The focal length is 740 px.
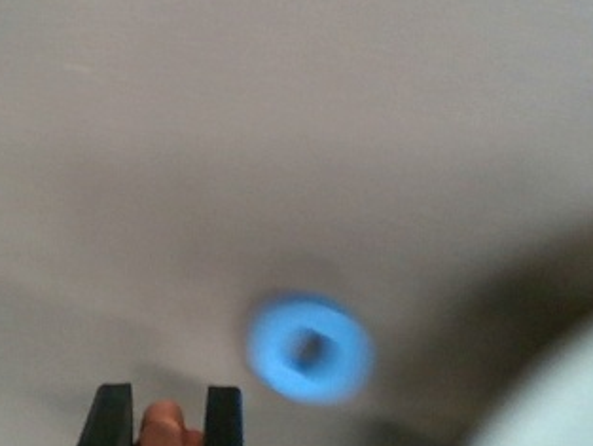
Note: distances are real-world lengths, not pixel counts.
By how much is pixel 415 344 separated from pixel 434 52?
7.0 centimetres

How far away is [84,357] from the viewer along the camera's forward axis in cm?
17.9

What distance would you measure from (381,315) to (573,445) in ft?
0.189

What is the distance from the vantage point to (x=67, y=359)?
0.586 feet

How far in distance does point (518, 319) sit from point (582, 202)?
32 mm

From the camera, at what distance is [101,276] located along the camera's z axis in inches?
6.81

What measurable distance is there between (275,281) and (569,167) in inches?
2.84

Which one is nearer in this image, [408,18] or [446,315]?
[408,18]

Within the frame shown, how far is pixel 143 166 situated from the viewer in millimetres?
166

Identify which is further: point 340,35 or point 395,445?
point 395,445

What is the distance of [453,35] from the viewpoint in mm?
163

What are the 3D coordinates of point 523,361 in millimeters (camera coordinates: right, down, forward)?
(54, 33, 187)

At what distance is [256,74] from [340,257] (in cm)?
4.7

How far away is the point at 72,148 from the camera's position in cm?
16.3

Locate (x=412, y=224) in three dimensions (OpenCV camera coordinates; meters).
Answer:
(0.026, 0.000, 0.175)

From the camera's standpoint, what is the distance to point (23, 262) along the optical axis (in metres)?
0.170

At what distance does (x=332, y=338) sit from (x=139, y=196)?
56 mm

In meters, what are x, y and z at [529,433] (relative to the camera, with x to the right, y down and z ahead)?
(0.054, 0.049, 0.182)

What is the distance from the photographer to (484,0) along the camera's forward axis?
161 mm

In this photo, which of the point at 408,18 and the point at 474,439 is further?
the point at 474,439

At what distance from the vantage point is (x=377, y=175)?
0.560 ft
